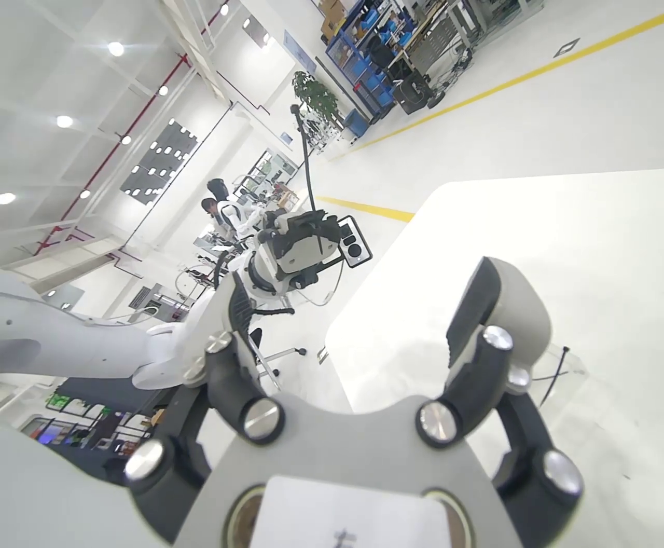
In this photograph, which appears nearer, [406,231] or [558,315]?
[558,315]

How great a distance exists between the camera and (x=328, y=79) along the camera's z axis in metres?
4.589

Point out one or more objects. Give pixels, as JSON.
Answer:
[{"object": "zip tie", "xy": [307, 161]}]

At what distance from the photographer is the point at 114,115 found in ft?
16.507

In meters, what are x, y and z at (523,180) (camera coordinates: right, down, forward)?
(0.363, -0.161, 0.489)

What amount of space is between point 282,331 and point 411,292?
92.01 inches

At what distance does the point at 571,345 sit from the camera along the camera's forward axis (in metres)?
0.280

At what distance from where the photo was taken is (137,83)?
4.954 metres

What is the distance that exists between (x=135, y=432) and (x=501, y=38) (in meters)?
7.380

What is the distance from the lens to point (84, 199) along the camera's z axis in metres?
5.322

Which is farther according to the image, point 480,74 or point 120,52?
point 120,52

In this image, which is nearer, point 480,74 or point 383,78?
point 480,74

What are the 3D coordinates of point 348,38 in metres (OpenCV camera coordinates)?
(-0.053, -3.696, 3.927)

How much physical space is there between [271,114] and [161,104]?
2.473 meters

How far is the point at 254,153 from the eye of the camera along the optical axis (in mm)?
6412

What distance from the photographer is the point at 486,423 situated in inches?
11.63

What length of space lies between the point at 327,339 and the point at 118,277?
24.601 ft

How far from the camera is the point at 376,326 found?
0.538 meters
